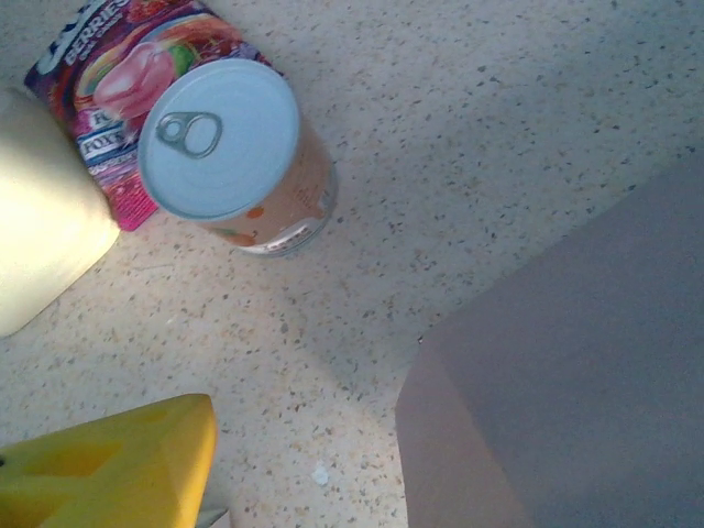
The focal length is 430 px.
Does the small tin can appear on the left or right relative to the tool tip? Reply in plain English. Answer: The small tin can? left.
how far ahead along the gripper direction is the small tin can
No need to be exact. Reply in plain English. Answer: Around 11 cm forward.
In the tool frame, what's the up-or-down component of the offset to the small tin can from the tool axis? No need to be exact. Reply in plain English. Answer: 3 cm up in the wrist view.
